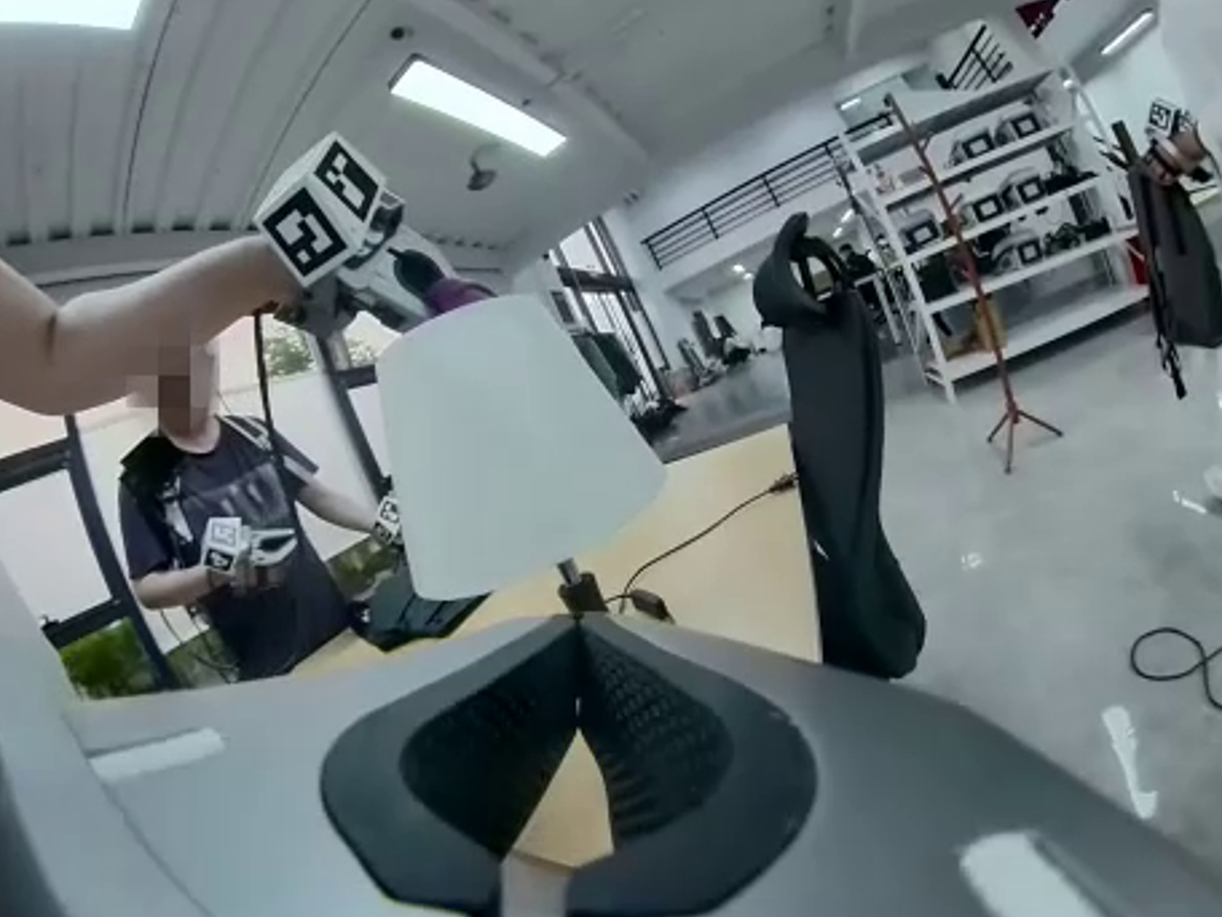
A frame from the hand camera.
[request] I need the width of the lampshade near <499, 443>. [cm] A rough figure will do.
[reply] around 15 cm
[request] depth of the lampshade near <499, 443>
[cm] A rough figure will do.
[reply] around 23 cm
